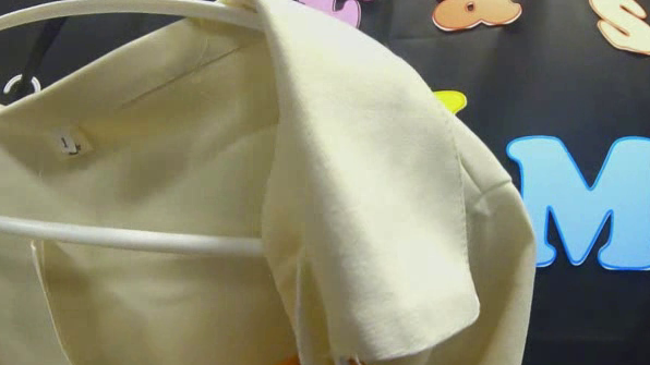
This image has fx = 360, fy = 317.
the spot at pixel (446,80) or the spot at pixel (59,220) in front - The spot at pixel (59,220).
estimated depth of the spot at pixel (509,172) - 62.8cm.
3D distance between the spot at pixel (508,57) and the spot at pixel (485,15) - 15.3cm.
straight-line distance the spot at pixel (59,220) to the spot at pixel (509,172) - 70.2cm.
